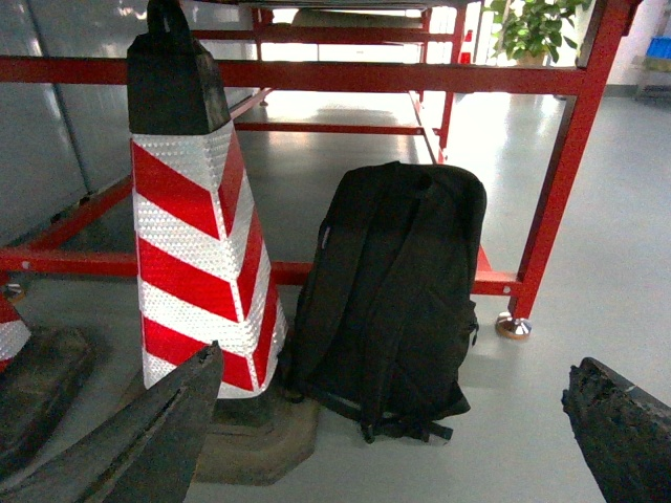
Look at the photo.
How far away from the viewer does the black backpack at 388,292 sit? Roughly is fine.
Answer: about 67 cm
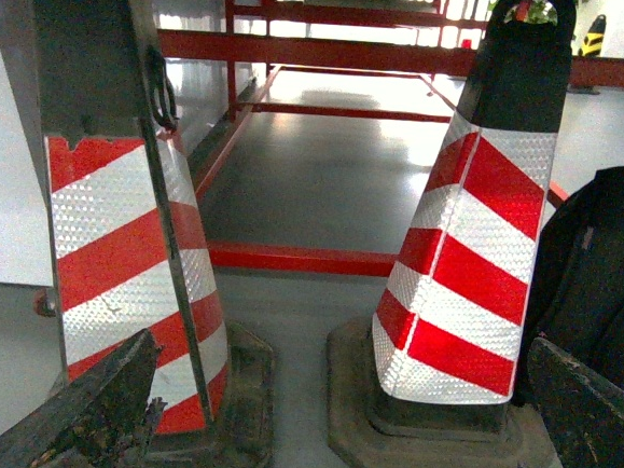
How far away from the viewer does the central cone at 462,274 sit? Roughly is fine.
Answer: about 58 cm
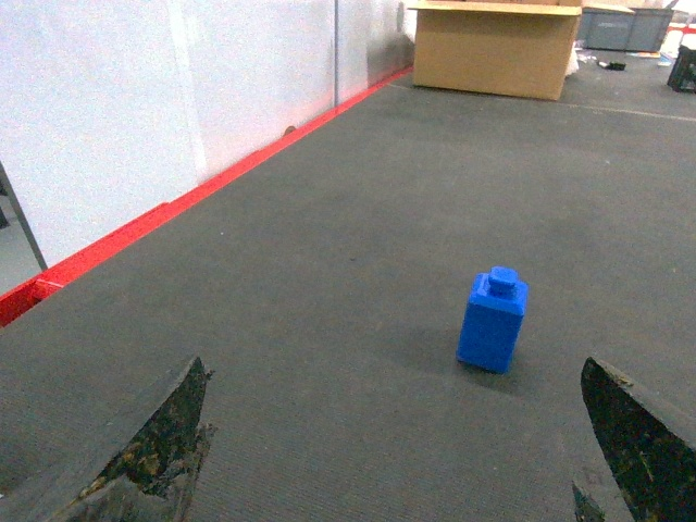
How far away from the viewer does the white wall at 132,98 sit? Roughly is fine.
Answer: about 61 cm
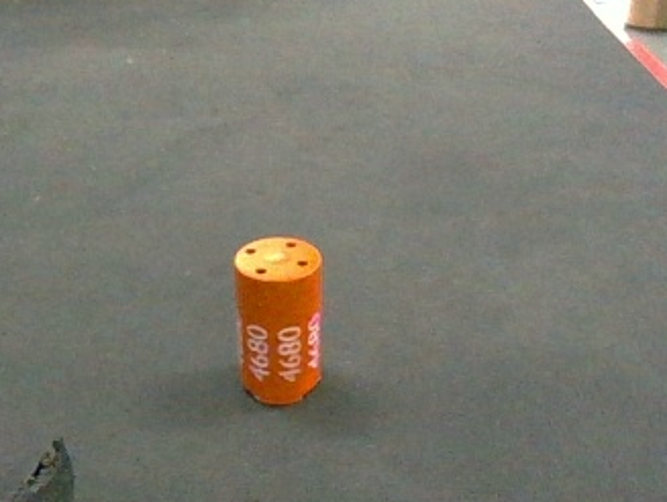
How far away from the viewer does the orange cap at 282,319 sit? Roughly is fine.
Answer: about 41 cm
